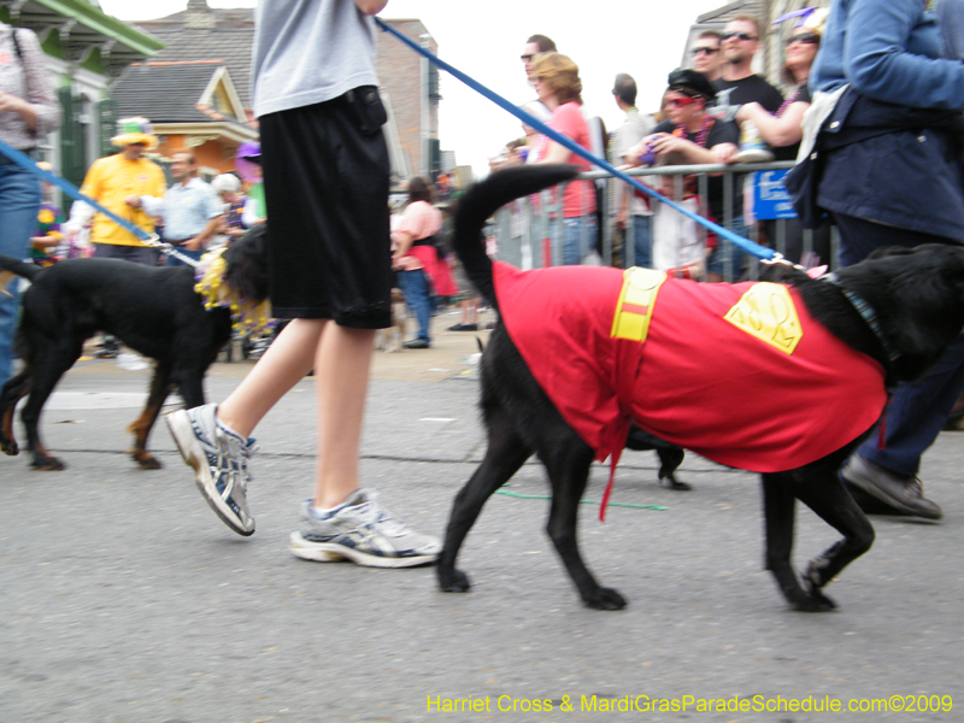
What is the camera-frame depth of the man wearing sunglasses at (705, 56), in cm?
638.7
